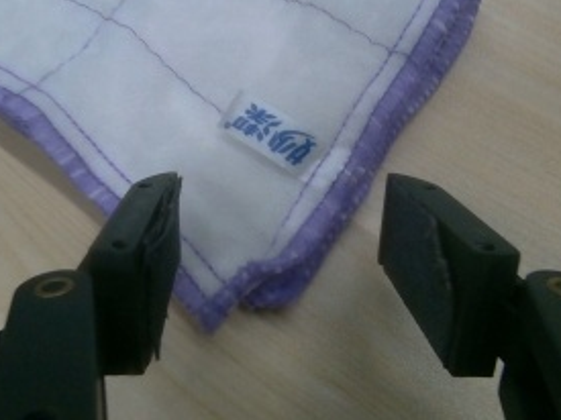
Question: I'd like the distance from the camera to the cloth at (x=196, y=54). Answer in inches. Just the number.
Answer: 6

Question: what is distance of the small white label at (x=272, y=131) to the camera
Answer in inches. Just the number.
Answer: 5

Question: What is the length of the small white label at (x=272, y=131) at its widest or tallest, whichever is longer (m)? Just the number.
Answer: 0.03

